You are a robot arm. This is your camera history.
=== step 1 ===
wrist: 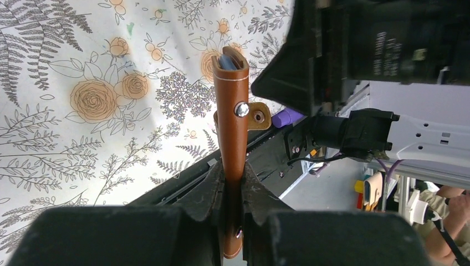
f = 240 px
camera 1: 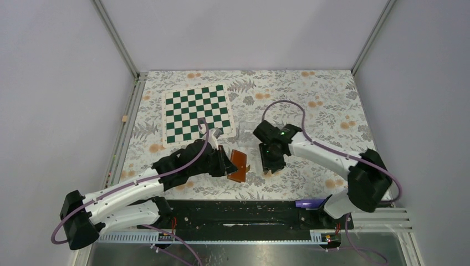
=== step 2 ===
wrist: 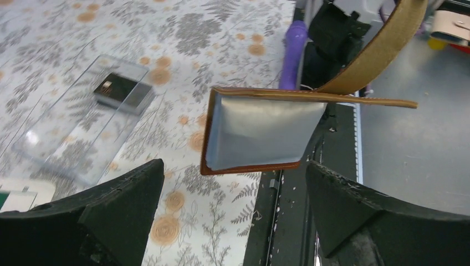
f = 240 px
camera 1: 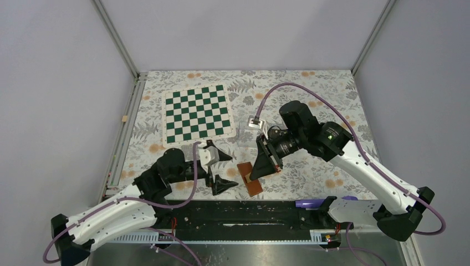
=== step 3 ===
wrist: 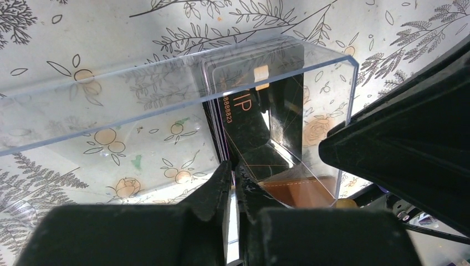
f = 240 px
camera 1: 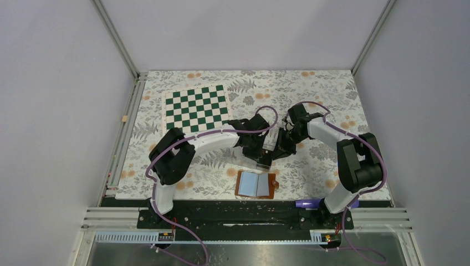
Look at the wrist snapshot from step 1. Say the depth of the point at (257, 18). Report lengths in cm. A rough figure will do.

Estimated at 35 cm.

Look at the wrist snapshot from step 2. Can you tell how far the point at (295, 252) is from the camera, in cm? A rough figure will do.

The camera is 32 cm from the point at (295, 252).

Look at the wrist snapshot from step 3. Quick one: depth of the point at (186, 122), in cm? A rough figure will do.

That's 16 cm.

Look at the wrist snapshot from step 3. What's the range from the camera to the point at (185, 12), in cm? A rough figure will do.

12 cm from the camera.

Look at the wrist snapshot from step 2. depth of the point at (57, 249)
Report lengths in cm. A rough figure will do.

I'd say 6 cm.

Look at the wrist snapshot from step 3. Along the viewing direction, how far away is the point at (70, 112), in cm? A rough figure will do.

It's roughly 13 cm from the lens.

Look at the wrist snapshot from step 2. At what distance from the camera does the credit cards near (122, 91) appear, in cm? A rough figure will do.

Roughly 41 cm from the viewpoint.

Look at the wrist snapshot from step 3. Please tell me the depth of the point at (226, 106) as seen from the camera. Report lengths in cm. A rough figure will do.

About 13 cm.

